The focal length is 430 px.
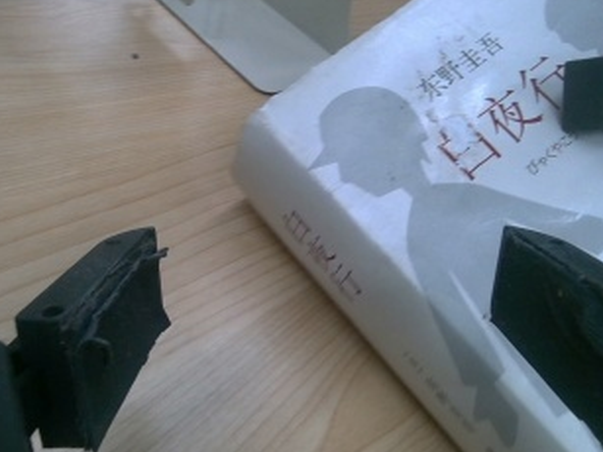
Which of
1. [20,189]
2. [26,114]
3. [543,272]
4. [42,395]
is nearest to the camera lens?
[42,395]

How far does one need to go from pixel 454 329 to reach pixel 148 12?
0.268m

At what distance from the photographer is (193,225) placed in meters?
0.177

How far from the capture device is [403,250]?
13.7 centimetres

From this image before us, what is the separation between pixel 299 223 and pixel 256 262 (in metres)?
0.029

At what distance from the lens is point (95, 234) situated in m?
0.158

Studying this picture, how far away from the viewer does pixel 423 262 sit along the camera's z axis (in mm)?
135

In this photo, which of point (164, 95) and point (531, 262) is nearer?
point (531, 262)

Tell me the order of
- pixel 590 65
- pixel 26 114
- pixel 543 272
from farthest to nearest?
pixel 26 114 → pixel 590 65 → pixel 543 272

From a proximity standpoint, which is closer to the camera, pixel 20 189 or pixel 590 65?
pixel 590 65

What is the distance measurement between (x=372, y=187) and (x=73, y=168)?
12.4 centimetres

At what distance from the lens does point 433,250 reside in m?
0.137

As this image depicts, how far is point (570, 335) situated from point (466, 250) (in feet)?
0.204

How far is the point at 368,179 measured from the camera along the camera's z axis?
5.82 inches

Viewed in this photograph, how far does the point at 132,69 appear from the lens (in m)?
0.230

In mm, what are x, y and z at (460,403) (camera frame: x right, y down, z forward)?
(51, 58, 140)

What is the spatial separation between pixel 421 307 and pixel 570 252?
0.054 metres

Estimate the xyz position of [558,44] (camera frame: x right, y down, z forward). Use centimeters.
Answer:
(9.6, -6.8, 16.2)

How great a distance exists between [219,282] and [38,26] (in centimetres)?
18.5

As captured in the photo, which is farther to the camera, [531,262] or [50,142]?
[50,142]

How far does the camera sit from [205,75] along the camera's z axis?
247 millimetres

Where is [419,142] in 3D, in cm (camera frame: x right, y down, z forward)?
(4.1, -2.9, 14.9)

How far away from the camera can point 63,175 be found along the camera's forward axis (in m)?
0.171
